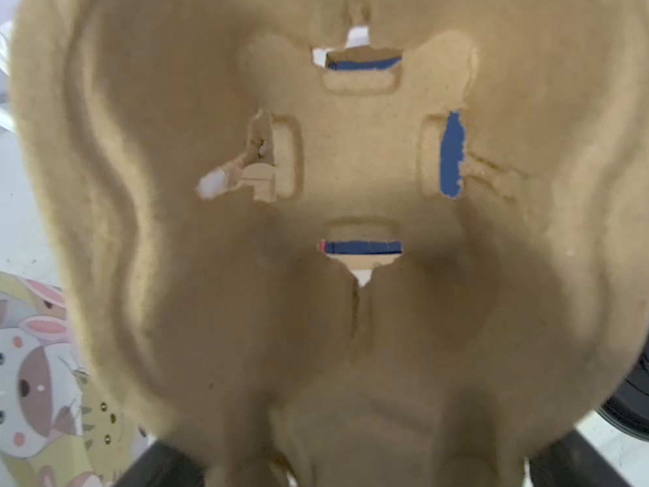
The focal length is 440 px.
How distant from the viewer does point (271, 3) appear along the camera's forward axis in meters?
0.06

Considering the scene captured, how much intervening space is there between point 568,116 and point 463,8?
22 mm

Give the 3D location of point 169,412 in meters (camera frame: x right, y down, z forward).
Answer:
(-0.024, 0.024, 0.075)

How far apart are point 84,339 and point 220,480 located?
31 millimetres

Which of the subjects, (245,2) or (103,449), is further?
(103,449)

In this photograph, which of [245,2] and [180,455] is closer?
[245,2]

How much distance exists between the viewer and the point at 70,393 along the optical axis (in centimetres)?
23.0

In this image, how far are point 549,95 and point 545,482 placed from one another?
0.07 meters

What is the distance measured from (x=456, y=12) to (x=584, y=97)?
0.073ft

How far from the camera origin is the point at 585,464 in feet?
0.25

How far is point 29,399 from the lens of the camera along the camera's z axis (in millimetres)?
205

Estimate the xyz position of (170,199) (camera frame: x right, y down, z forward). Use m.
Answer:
(-0.023, -0.007, 0.070)

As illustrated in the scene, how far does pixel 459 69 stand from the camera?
2.80 inches

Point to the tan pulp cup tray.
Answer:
(354, 129)

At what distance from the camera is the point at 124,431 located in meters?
0.26

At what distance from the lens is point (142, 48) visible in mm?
61

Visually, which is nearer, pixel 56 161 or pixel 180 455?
pixel 56 161

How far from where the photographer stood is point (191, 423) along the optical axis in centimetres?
7.7
